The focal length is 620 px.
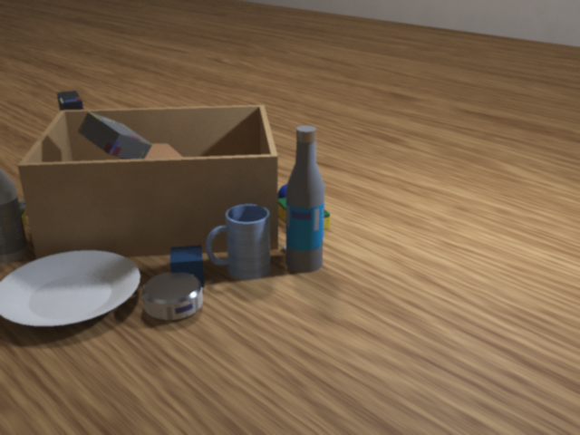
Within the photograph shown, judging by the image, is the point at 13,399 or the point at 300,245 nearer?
the point at 13,399

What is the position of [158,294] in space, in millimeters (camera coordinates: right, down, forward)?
(-186, 108, 873)

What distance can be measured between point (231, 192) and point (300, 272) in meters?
0.171

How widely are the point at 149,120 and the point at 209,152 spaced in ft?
0.448

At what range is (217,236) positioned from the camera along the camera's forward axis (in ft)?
3.409

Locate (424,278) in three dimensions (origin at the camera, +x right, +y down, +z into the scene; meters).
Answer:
(0.213, 0.097, 0.980)

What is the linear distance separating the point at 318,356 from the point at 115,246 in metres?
0.416

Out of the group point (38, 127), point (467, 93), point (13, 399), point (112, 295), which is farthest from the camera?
point (467, 93)

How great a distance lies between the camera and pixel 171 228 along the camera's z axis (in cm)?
102.4

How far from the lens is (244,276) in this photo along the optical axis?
3.192ft

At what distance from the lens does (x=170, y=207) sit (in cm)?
100.7

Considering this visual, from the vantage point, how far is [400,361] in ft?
2.618

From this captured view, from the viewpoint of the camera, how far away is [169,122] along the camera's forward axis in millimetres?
1241

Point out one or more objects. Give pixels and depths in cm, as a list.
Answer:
- plate [67, 287]: 94.5 cm
- box [113, 137]: 100.9 cm
- bottle [304, 207]: 94.4 cm
- cube [188, 261]: 93.0 cm

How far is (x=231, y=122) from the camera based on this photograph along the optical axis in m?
1.255

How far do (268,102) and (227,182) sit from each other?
945 millimetres

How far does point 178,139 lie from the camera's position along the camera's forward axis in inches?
49.53

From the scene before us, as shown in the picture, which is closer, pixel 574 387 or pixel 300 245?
pixel 574 387
